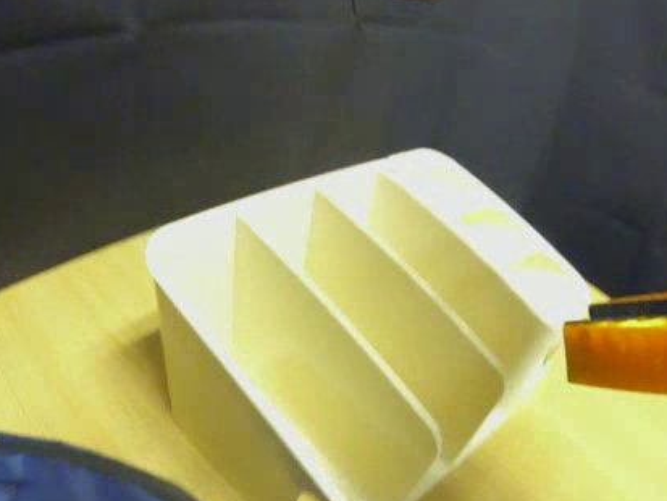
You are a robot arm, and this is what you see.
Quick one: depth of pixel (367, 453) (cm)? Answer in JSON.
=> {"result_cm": 36.8}
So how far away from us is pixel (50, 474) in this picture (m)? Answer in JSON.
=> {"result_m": 0.276}
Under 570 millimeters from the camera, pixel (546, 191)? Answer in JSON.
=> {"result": false}
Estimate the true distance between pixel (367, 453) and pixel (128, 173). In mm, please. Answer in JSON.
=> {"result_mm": 401}
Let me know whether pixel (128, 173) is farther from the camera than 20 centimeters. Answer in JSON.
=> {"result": true}
